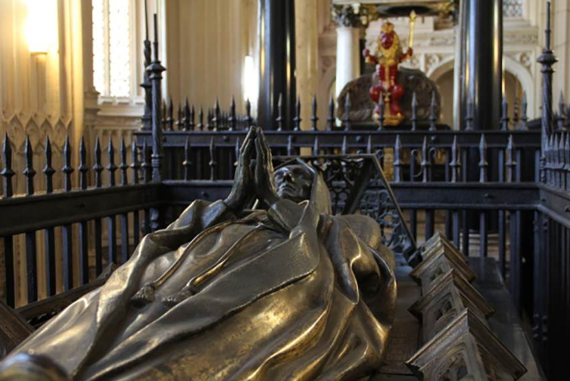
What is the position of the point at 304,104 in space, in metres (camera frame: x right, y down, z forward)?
(0.39, -1.71, 12.35)

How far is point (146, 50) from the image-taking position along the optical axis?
504 centimetres

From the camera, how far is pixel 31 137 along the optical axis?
22.0ft

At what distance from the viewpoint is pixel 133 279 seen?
170cm

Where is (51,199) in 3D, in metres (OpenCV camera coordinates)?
(-1.13, 0.04, 3.01)

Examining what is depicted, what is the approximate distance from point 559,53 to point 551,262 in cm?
976

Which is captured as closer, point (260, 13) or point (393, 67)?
point (260, 13)

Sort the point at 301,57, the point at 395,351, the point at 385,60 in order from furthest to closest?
the point at 301,57, the point at 385,60, the point at 395,351

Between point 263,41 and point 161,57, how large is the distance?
304 centimetres

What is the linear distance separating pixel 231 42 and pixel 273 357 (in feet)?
30.6

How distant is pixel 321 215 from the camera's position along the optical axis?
2.08m

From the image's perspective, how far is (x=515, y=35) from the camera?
1475cm

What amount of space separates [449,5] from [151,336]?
44.4 feet

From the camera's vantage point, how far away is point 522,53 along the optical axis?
14.7 m

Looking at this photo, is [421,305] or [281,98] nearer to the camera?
[421,305]

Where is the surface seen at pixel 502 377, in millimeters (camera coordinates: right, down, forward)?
(550, 472, 1575)

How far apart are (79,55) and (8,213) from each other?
5408 millimetres

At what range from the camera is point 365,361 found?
1.63 metres

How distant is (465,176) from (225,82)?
214 inches

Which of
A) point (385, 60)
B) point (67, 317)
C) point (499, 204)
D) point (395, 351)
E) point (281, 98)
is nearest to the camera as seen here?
point (67, 317)

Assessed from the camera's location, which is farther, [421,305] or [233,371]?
[421,305]

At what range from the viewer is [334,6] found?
15.0 metres

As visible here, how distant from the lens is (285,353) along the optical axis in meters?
1.46
